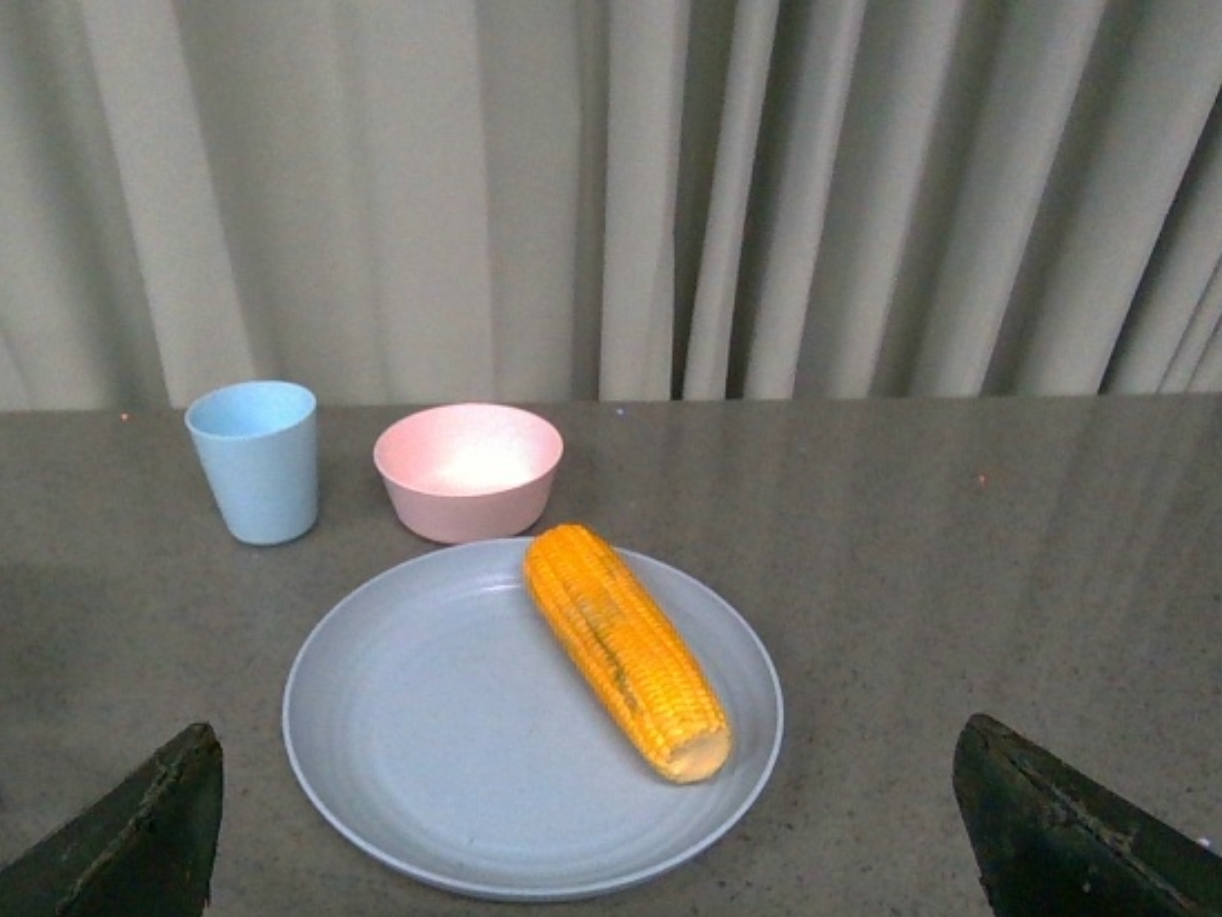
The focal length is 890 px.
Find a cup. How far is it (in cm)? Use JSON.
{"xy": [241, 417], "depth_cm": 55.6}
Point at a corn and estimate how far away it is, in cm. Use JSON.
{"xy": [608, 622], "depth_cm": 41.0}
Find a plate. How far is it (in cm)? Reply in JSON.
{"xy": [450, 740], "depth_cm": 41.0}
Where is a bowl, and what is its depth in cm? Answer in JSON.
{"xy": [470, 468], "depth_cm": 60.9}
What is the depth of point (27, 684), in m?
0.453
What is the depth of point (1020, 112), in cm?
60.6
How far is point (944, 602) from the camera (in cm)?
50.1
